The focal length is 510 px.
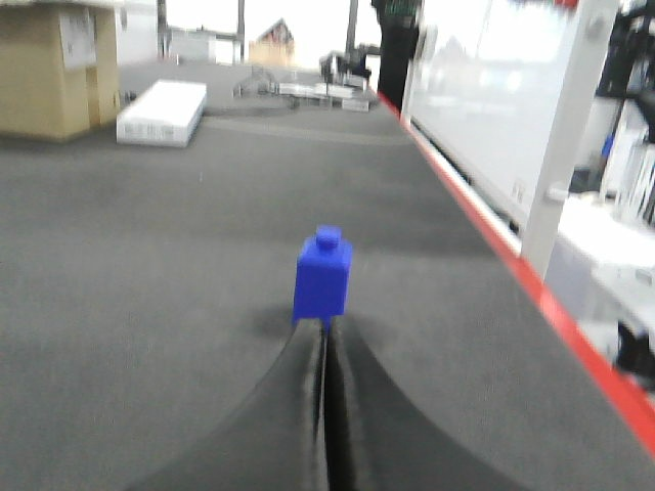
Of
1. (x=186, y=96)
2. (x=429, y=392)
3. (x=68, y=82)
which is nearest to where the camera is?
(x=429, y=392)

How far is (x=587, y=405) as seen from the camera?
408 mm

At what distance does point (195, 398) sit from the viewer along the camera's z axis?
1.222 ft

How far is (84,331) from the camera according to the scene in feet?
1.425

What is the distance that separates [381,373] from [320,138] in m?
1.211

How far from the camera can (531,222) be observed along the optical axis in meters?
0.683

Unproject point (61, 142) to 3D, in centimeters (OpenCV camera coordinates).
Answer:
(-51.3, -16.7, 98.8)

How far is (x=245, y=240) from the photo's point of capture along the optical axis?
25.49 inches

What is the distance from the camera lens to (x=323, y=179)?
947 millimetres

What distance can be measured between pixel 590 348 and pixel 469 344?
120 mm

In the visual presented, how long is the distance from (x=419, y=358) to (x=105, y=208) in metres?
0.484

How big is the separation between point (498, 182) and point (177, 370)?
64.8 centimetres

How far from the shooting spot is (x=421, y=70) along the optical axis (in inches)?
62.42

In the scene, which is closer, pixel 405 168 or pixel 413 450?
pixel 413 450

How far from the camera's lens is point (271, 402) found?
8.6 cm

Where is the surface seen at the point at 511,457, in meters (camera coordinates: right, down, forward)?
(0.125, 0.157, 0.350)

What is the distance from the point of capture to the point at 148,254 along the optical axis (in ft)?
1.920

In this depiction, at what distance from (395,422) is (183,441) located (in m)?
0.296

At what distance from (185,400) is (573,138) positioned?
540 mm

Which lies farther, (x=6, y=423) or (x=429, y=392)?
(x=429, y=392)

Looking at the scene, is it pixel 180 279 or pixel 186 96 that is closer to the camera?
pixel 180 279

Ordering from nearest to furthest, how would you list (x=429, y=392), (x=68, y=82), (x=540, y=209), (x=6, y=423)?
(x=6, y=423) < (x=429, y=392) < (x=540, y=209) < (x=68, y=82)

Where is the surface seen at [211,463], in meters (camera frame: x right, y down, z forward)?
(-0.015, 0.031, 0.066)
